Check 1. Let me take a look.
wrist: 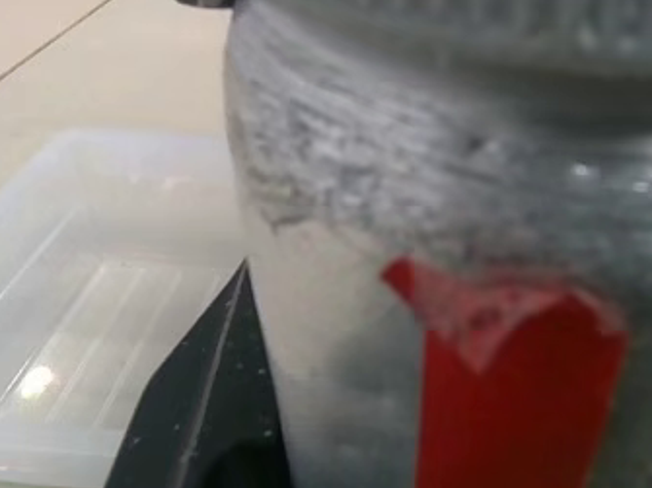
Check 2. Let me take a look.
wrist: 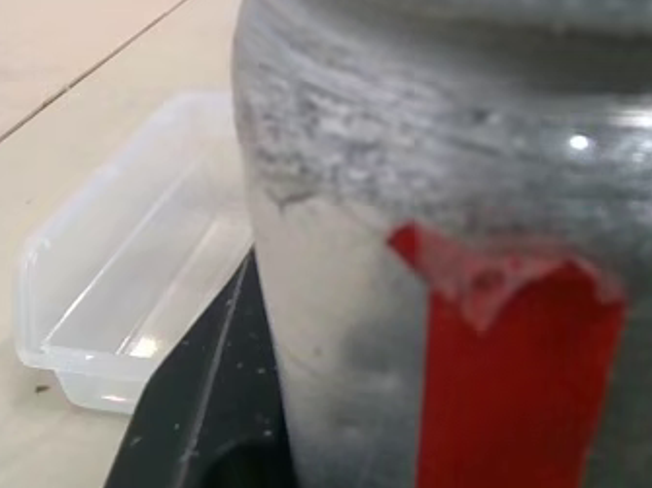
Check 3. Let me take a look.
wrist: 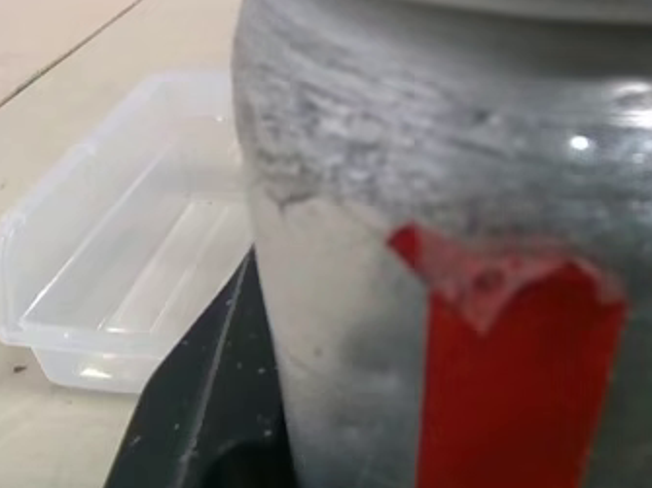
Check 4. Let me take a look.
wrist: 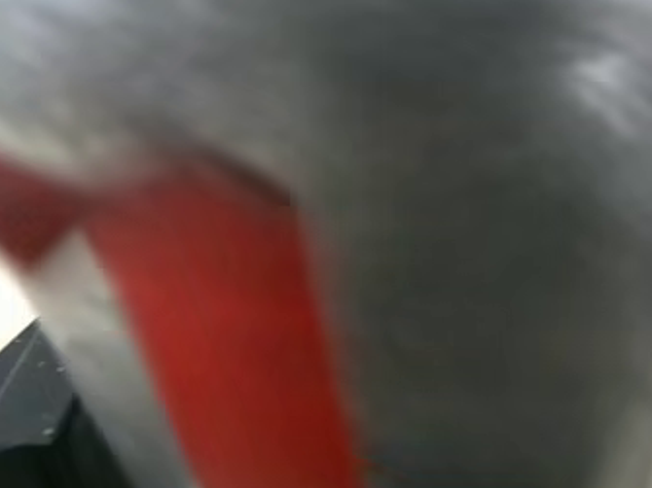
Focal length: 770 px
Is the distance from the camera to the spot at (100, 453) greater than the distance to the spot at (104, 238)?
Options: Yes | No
No
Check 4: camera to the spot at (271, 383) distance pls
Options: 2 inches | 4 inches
4 inches
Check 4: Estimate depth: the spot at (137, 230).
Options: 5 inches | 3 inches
5 inches
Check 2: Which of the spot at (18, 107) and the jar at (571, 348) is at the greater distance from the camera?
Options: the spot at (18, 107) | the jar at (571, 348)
the spot at (18, 107)
